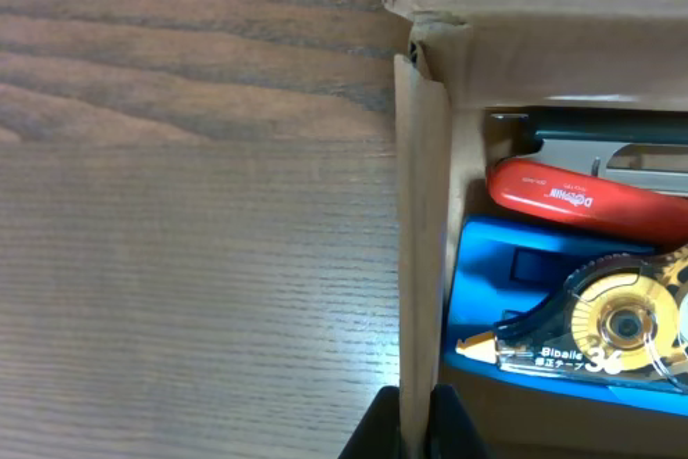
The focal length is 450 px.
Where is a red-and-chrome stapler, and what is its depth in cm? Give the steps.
Pixel: (662, 208)
Endpoints: (659, 244), (673, 115)
Span in the image = sqrt((673 - 659)^2 + (244 - 115)^2) = 130 px
Actual span ≈ 4.0 cm
Depth = focal length * actual span / span in the image = 450 * 4.0 / 130 = 13.8 cm
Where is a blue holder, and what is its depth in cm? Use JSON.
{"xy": [516, 258], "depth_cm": 14.2}
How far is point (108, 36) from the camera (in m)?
0.162
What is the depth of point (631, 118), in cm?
13.5
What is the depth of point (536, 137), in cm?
13.6
